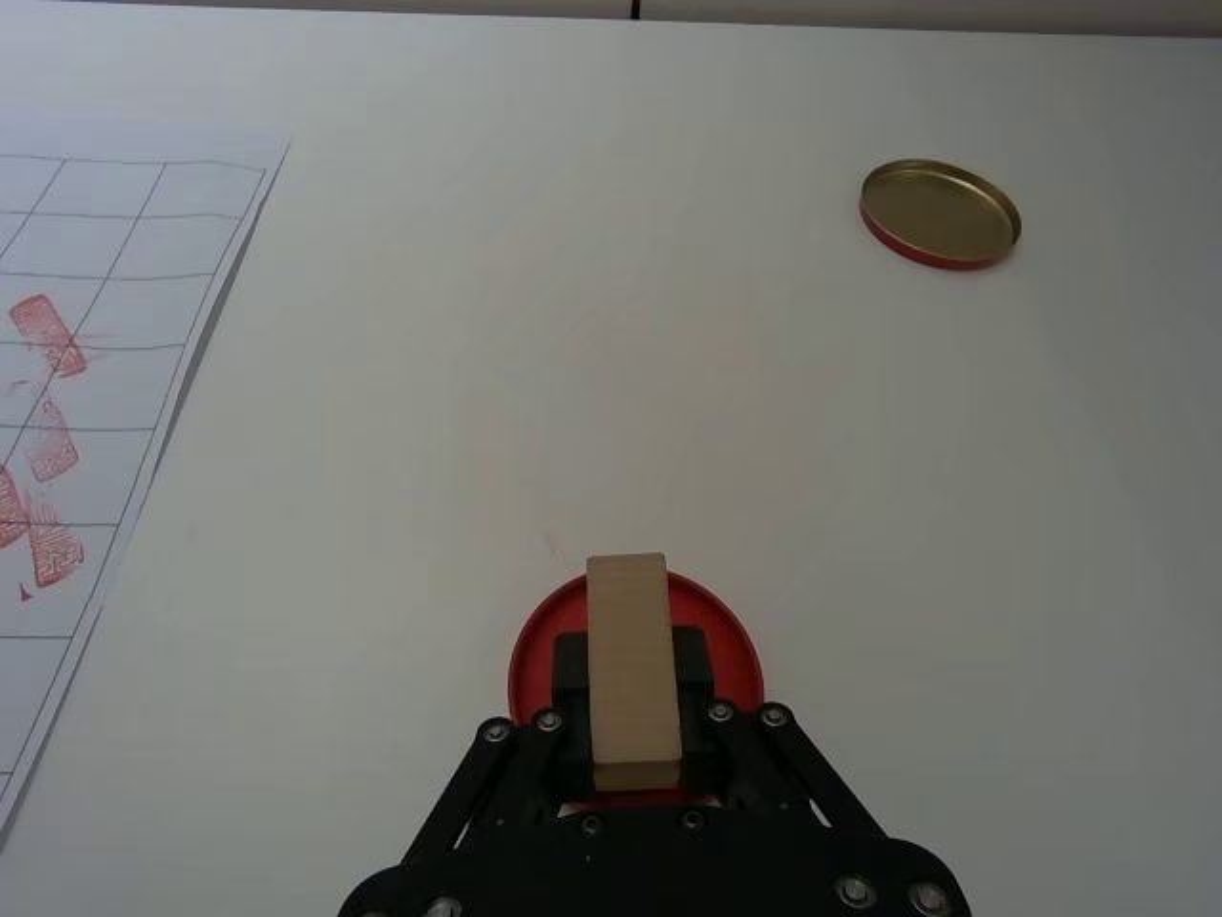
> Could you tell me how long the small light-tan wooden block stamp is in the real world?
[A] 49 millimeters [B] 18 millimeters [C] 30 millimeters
[A] 49 millimeters
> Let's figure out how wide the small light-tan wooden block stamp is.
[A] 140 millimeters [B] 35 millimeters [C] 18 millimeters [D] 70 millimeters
[C] 18 millimeters
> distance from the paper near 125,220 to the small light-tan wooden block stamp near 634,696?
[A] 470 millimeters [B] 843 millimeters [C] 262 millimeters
[C] 262 millimeters
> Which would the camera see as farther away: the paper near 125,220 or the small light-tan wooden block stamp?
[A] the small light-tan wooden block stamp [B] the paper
[B] the paper
